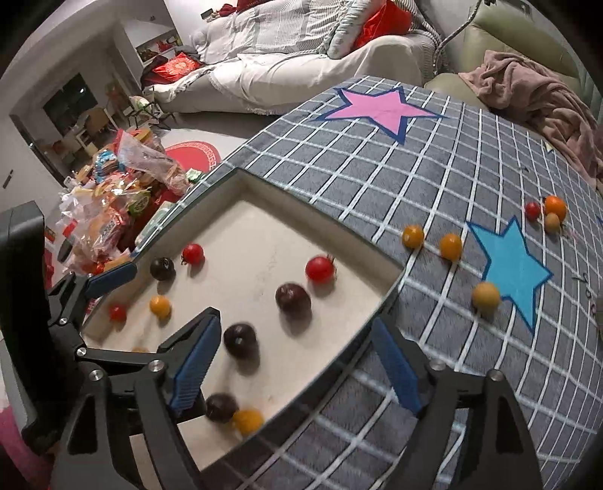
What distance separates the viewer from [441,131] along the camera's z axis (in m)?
0.268

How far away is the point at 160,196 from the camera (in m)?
0.597

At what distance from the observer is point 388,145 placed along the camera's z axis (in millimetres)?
266

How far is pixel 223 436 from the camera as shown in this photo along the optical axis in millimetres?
138

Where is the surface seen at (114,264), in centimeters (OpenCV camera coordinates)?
(-45.0, 1.8, 44.6)

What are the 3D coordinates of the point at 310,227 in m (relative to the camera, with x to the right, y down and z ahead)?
(0.013, -0.028, 0.211)

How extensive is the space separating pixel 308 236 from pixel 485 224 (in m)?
0.191

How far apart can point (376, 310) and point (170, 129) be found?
108.04 inches

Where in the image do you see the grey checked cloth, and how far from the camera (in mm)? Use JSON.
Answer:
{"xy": [433, 169], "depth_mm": 231}

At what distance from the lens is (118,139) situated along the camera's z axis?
1.434ft

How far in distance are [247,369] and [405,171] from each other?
0.263 meters

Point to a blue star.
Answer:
(512, 267)

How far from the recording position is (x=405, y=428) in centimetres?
12.0

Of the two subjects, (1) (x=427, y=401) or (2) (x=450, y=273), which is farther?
(2) (x=450, y=273)

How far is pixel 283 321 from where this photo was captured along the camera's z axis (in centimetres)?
17.9

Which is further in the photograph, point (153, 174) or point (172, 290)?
point (153, 174)

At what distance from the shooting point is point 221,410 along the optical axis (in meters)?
0.132

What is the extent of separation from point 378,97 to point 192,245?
1.376 ft

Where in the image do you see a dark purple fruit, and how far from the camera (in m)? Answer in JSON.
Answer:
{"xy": [240, 340], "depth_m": 0.154}
